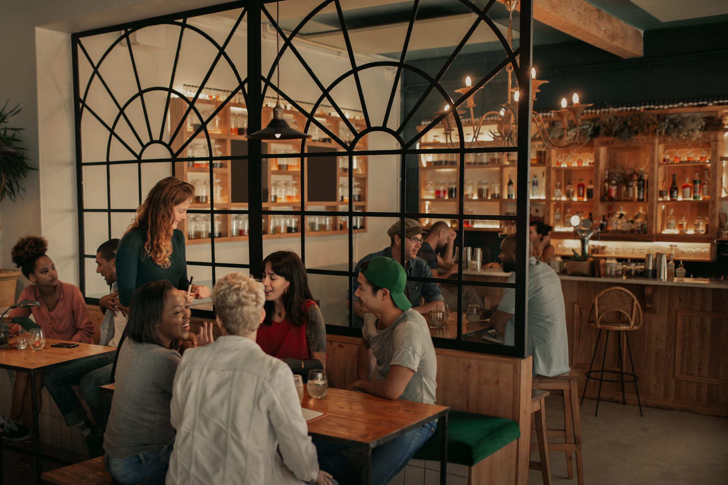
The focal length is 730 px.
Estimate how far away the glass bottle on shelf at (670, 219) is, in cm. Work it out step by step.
Edge pixels: (671, 209), (671, 234)
Real span: about 28.8 cm
Span in the image = 234 - 209 = 25 px
Depth = focal length * real span / span in the image = 730 * 28.8 / 25 = 841.0 cm
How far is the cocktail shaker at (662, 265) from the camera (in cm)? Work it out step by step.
Edge pixels: (661, 253), (662, 281)
Real span: about 23.8 cm
Span in the image = sqrt((662 - 661)^2 + (281 - 253)^2) = 28 px
Depth = focal length * real span / span in the image = 730 * 23.8 / 28 = 620.5 cm
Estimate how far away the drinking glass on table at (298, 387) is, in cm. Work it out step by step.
Edge pixels: (294, 374), (301, 404)
Real span: about 12.0 cm
Span in the image = sqrt((301 - 294)^2 + (404 - 374)^2) = 31 px
Depth = focal length * real span / span in the image = 730 * 12.0 / 31 = 282.6 cm
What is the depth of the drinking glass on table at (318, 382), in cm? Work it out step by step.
Edge pixels: (317, 369), (317, 398)
Real span: about 12.0 cm
Span in the image = 398 - 369 = 29 px
Depth = focal length * real span / span in the image = 730 * 12.0 / 29 = 302.1 cm
